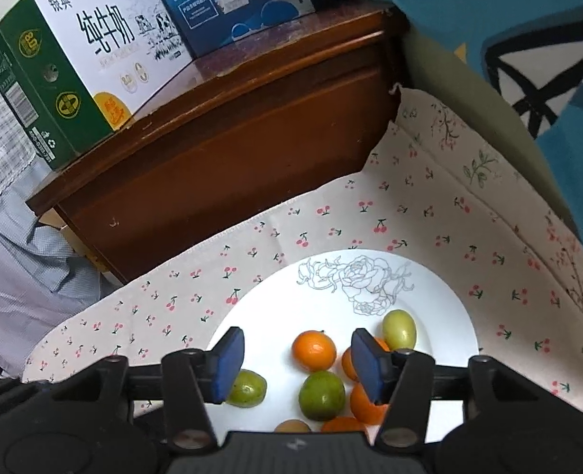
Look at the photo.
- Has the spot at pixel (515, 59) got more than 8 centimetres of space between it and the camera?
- yes
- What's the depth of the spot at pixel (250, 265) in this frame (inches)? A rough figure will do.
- ~14 inches
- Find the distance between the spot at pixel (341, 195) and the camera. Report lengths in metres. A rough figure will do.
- ~0.37 metres
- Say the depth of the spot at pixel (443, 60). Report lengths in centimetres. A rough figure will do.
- ~24 centimetres
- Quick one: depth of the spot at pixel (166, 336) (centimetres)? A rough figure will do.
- ~32 centimetres
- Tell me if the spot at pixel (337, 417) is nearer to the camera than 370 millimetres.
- yes
